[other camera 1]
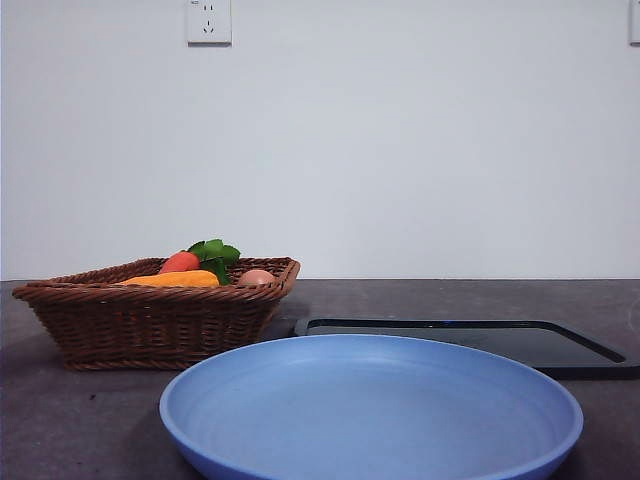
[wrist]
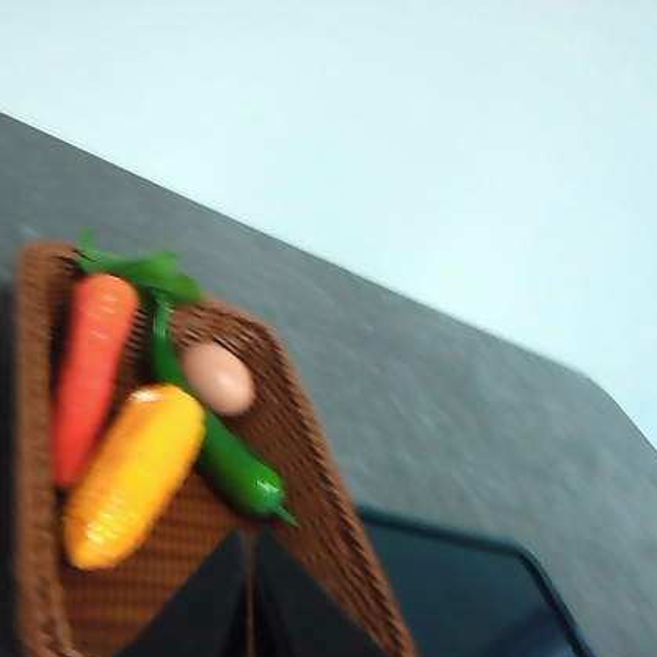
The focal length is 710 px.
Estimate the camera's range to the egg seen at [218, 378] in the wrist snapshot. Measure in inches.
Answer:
about 19 inches
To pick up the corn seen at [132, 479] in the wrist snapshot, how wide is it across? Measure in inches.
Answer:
about 2 inches
